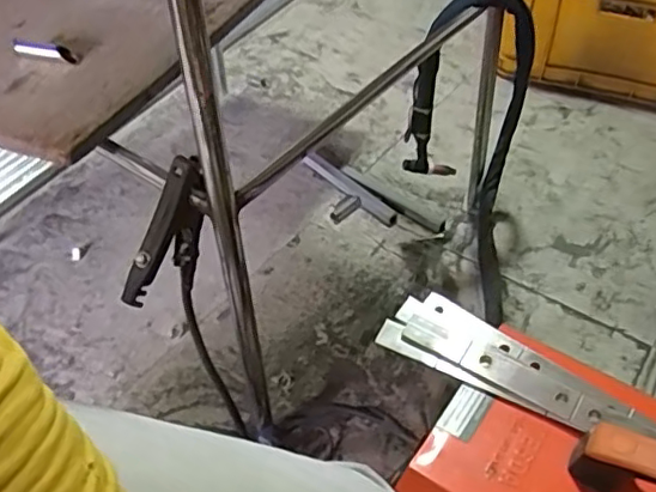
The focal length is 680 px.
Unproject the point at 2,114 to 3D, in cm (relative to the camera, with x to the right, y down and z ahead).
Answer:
(-32.7, -13.3, 71.7)

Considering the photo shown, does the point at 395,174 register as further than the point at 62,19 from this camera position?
Yes

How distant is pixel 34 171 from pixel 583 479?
1.144 meters

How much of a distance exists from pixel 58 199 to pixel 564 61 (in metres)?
1.192

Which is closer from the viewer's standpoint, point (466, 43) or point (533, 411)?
point (533, 411)

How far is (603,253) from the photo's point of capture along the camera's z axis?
1.194 m

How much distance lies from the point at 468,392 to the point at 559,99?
3.770ft

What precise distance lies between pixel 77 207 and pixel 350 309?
0.569 metres

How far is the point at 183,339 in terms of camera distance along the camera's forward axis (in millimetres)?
1084

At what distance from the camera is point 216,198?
653 mm

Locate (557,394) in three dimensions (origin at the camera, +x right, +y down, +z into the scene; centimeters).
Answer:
(19.0, 12.3, 55.6)

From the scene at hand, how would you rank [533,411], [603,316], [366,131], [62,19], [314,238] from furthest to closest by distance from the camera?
[366,131] → [314,238] → [603,316] → [62,19] → [533,411]

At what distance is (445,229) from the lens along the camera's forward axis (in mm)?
1253

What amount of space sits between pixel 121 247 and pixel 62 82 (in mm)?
502

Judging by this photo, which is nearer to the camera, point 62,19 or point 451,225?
point 62,19

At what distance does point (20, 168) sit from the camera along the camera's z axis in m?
1.327

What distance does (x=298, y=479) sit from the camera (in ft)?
1.494

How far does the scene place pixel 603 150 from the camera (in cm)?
140.6

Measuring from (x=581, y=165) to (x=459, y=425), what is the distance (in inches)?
37.59

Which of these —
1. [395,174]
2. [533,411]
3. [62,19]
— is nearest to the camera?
[533,411]

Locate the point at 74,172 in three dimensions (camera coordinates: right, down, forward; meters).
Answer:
(-0.491, -0.142, 1.371)

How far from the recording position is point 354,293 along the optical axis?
114.4cm

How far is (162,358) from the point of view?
1.057 m
